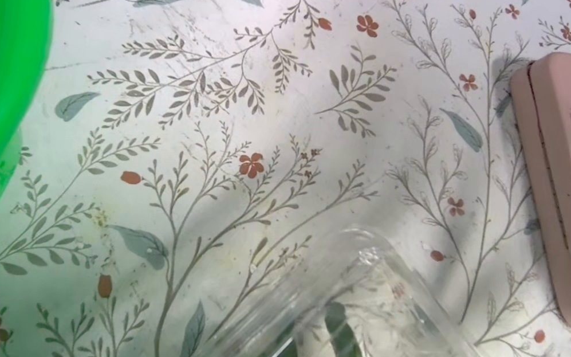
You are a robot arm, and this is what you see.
Q: Pixel (21, 328) closer than pixel (314, 293)? Reply YES or NO.
A: YES
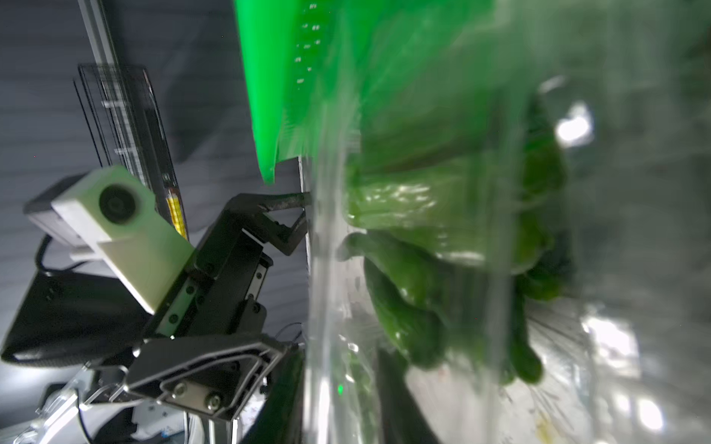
Q: Pixel (220, 377) closer than pixel (76, 302)? Reply YES or NO.
A: YES
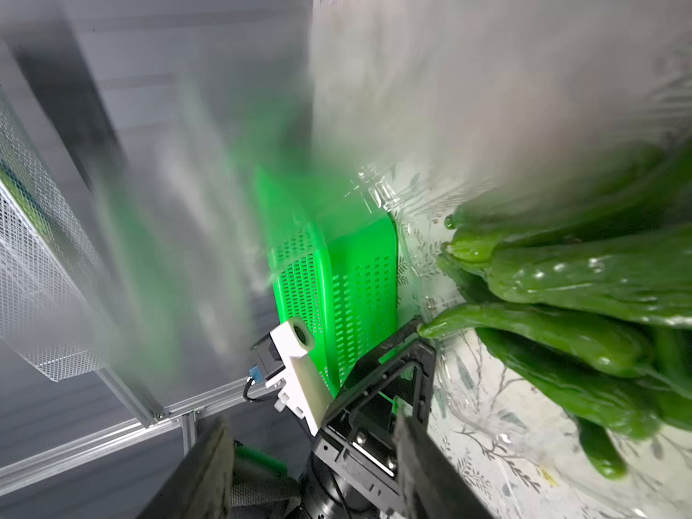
Q: Pixel (141, 429) closer than pixel (630, 67)? Reply YES or NO.
A: NO
